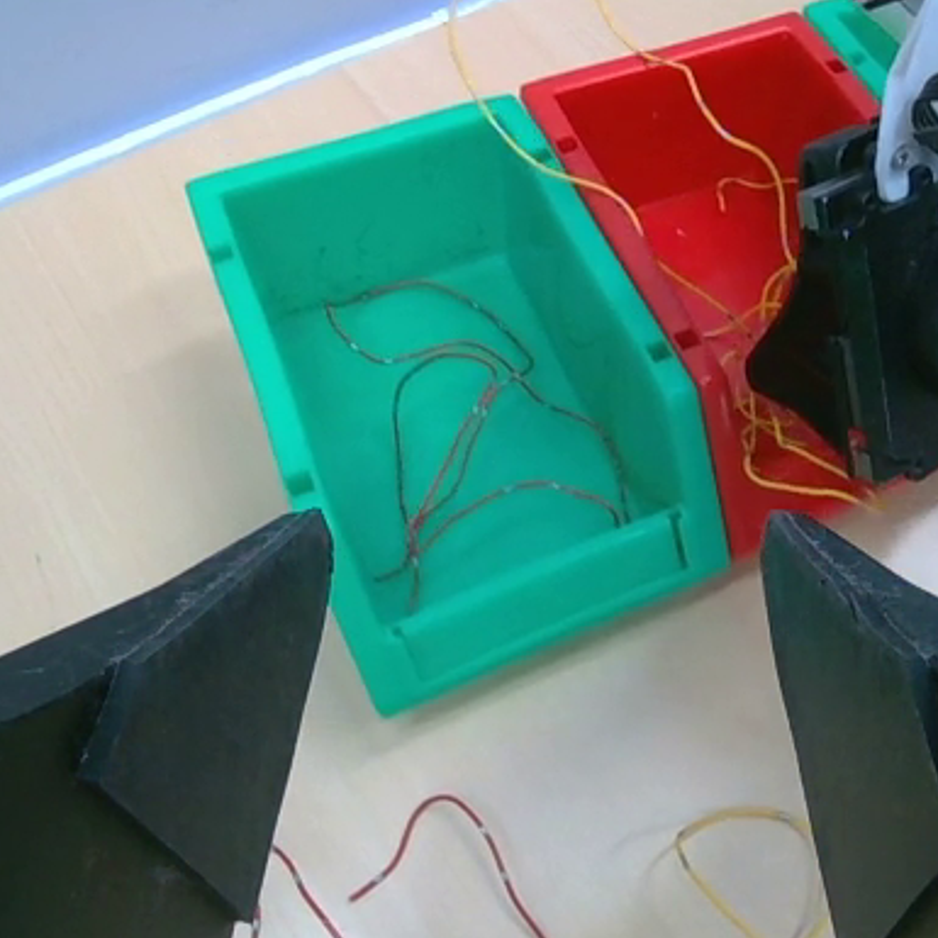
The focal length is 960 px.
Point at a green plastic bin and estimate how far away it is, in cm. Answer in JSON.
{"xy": [415, 203], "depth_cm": 37.0}
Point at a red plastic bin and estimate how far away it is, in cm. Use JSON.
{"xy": [627, 125], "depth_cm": 36.6}
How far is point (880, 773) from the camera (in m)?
0.096
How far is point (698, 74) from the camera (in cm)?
35.8
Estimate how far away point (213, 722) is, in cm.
10.5
